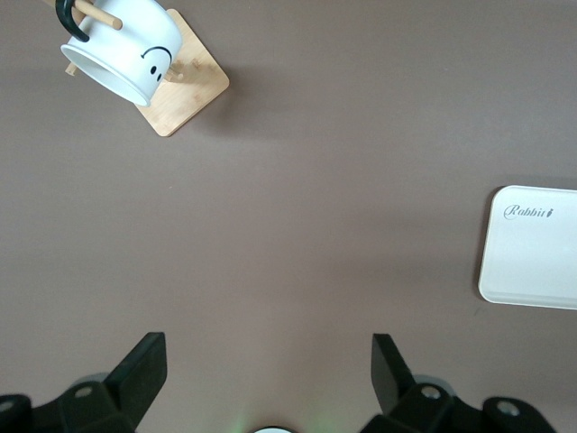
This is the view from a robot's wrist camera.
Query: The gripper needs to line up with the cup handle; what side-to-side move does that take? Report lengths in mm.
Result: 192 millimeters left
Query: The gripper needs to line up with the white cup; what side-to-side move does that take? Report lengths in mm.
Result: 150 millimeters left
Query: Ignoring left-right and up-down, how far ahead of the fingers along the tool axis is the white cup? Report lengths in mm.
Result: approximately 196 millimeters
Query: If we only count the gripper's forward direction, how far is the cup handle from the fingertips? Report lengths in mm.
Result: approximately 164 millimeters
